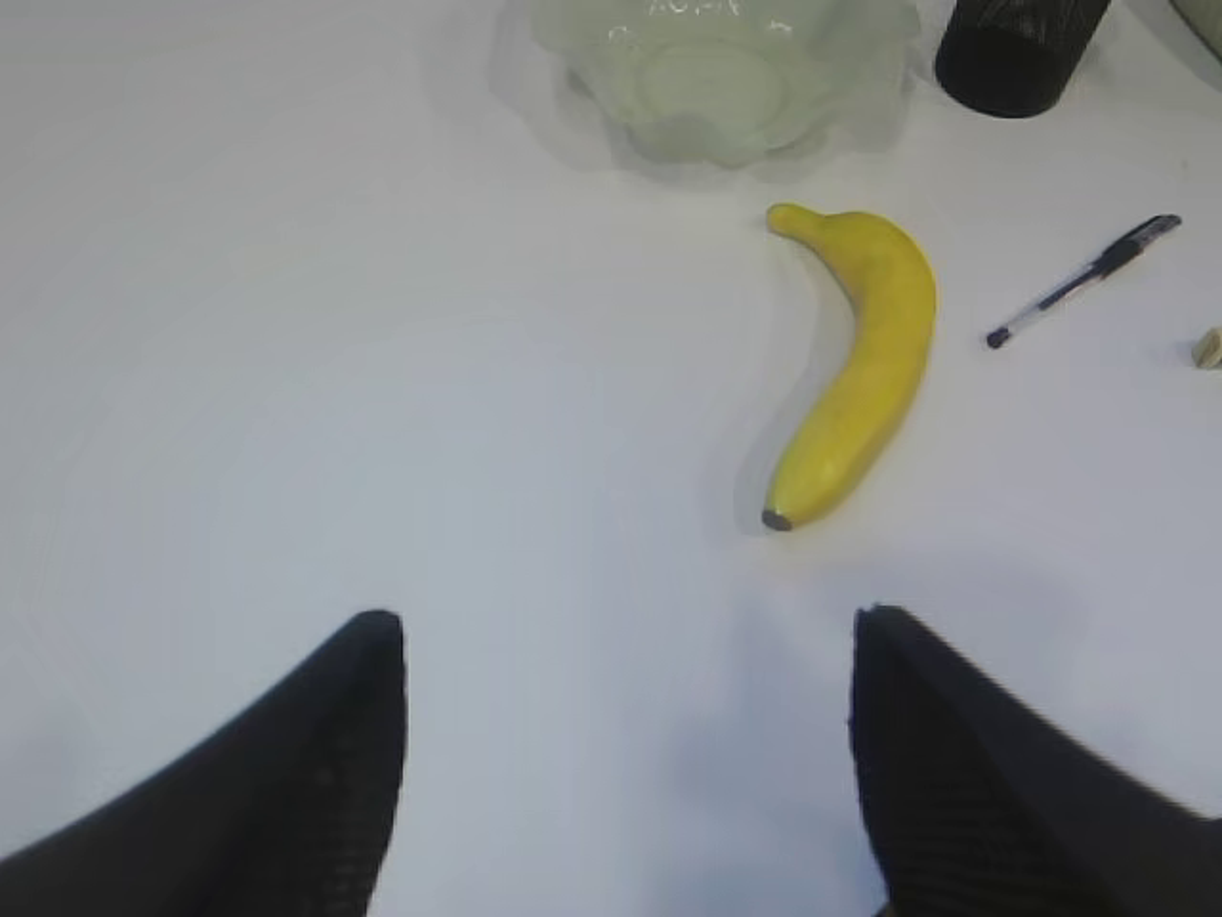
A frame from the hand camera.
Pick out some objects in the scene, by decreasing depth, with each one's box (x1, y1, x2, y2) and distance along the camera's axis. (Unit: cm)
1. clear bowl: [531, 0, 918, 166], 57.3 cm
2. black cup: [936, 0, 1109, 118], 55.0 cm
3. black pen: [985, 214, 1182, 350], 51.0 cm
4. yellow banana: [764, 204, 938, 531], 44.8 cm

